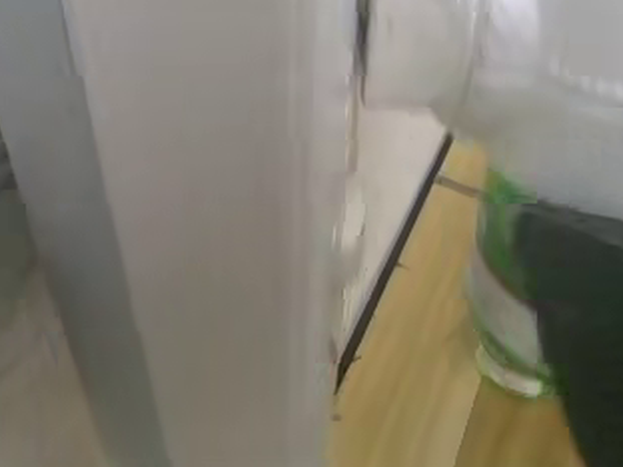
the spot at pixel (544, 270) depth from viewpoint = 9.5 centimetres
the spot at pixel (150, 44) z-depth = 7.0 centimetres
viewer distance to the spot at pixel (316, 16) = 7.5 centimetres
est. distance the spot at pixel (622, 262) to the spot at pixel (276, 360) = 4.1 centimetres
the spot at pixel (276, 360) depth from viewpoint = 10.1 centimetres
viewer distance to the spot at pixel (622, 262) = 8.2 centimetres
range to the spot at pixel (538, 88) = 9.3 centimetres
